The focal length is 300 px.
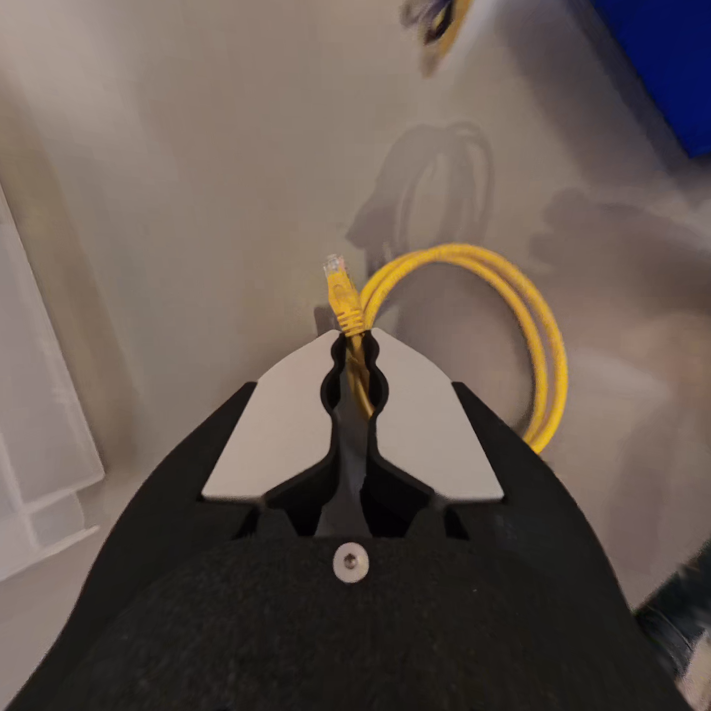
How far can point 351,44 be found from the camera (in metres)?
0.207

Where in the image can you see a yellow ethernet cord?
(538, 331)

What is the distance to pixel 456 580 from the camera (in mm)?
47

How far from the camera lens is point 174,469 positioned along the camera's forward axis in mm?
68

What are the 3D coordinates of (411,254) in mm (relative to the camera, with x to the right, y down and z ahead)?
(32, -59, 174)

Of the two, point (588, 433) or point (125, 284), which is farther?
point (588, 433)

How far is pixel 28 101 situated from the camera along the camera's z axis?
16.1 cm

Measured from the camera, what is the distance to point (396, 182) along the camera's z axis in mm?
194

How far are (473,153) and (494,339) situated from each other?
0.135 metres

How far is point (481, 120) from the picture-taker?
216 millimetres

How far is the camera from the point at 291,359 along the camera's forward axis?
0.345 feet

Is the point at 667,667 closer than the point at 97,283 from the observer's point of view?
No

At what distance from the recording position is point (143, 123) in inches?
6.69

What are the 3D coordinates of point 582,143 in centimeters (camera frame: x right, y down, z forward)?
(17.5, -16.3, 23.0)

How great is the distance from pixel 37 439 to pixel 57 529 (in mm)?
35

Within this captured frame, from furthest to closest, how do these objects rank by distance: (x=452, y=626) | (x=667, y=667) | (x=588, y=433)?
1. (x=667, y=667)
2. (x=588, y=433)
3. (x=452, y=626)

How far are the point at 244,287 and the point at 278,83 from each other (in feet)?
0.460

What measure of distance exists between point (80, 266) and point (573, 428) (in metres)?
0.290
